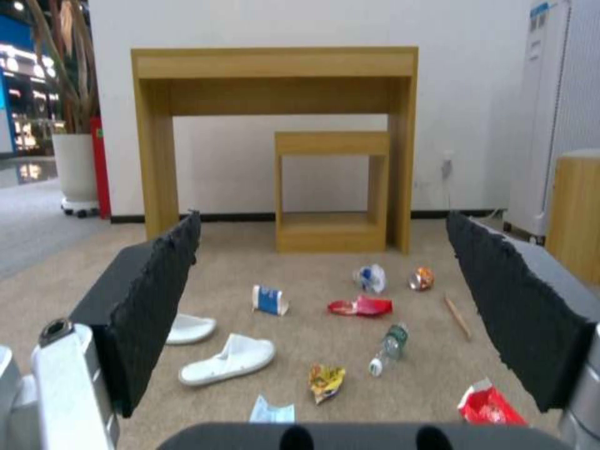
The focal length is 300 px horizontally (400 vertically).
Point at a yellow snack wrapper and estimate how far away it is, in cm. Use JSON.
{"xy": [325, 380], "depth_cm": 76.8}
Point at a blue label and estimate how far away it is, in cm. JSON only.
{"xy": [267, 295], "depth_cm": 108.5}
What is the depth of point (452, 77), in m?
2.060
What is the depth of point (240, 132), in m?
2.109
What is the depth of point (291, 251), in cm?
161.0
